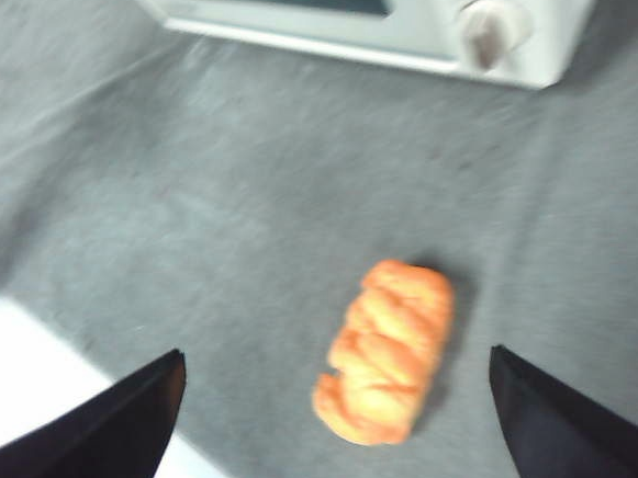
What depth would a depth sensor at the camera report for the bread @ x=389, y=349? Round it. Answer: approximately 27 cm
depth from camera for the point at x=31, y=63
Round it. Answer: approximately 61 cm
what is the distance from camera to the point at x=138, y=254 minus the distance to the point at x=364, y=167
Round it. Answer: approximately 6 cm
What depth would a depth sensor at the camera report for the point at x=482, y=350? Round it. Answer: approximately 29 cm
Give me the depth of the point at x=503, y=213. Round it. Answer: approximately 31 cm
